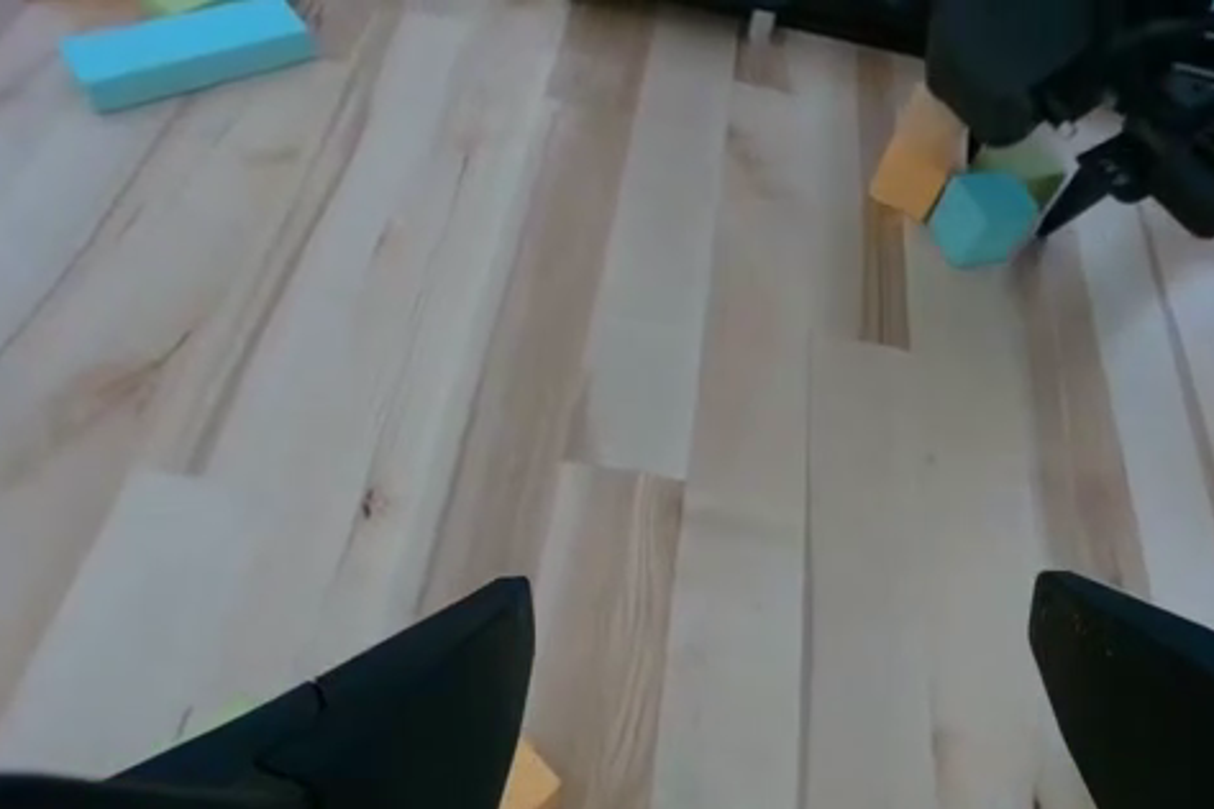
Vertical direction in the photo, the light blue block seen at 982,221 to the orange block seen at 531,797: down.
Carrying the light blue block seen at 982,221 to the orange block seen at 531,797 means a horizontal move to the left in the frame.
In the frame, the green block seen at 1043,177 relative to the orange block seen at 531,797 is on the right.
The vertical direction in the picture that takes the green block seen at 1043,177 to the orange block seen at 531,797 is down.
Against the orange block seen at 531,797, in depth from the camera, the light blue block seen at 982,221 is farther.
toward the orange block seen at 531,797, the camera-relative depth direction for the green block seen at 1043,177: closer
